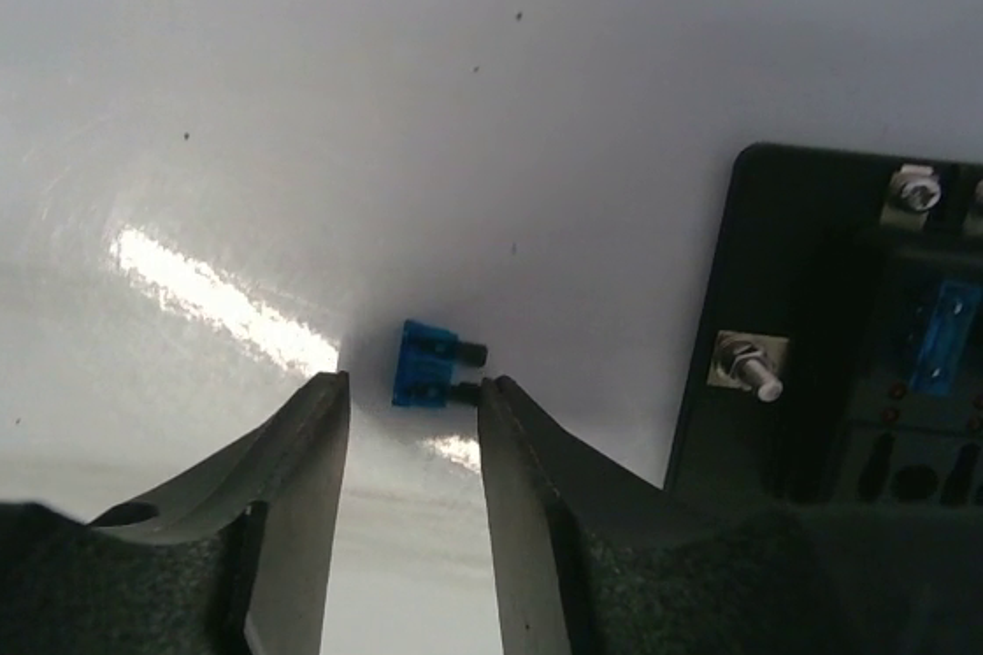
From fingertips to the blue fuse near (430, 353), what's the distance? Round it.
about 1 centimetre
